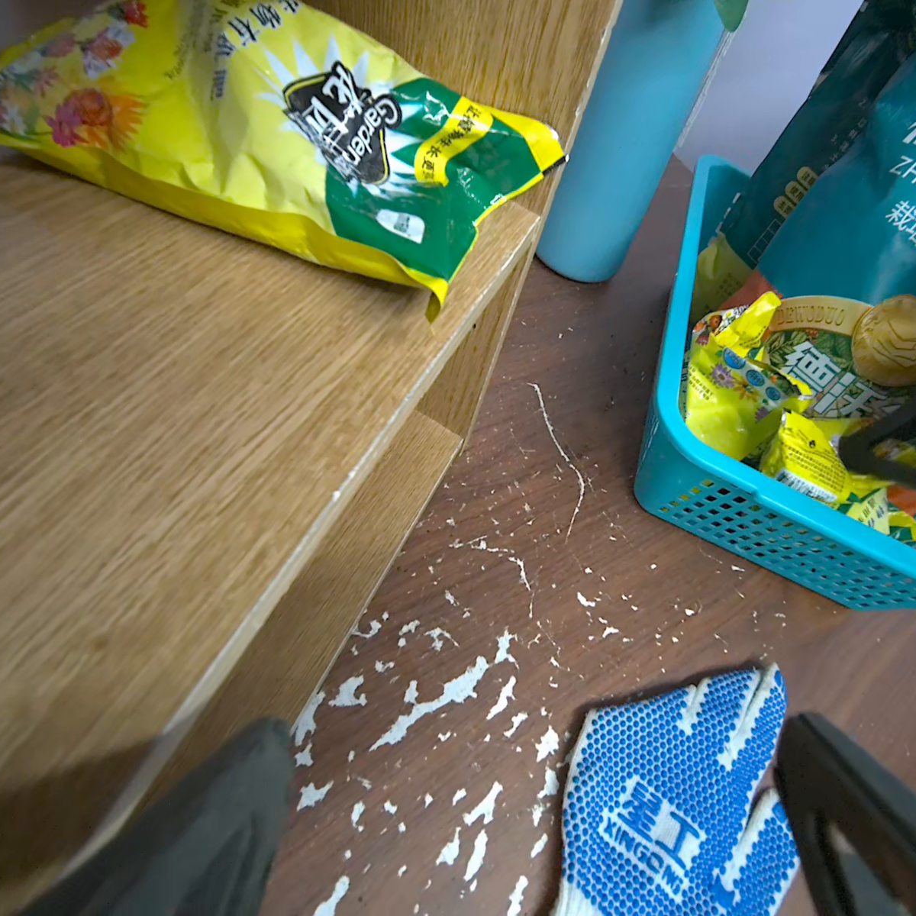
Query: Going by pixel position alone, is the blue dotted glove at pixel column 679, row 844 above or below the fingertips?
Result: below
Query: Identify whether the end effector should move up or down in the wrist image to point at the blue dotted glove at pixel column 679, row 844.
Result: down
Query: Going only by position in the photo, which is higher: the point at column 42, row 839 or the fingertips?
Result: the fingertips
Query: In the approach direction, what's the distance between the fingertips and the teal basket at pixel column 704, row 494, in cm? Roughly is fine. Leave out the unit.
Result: 21
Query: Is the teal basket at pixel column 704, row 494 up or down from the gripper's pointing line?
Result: down
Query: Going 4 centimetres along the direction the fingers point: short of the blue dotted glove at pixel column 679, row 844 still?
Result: yep
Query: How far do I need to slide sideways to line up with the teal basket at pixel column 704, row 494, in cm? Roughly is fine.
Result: right: 11
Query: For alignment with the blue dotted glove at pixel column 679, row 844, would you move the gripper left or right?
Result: right
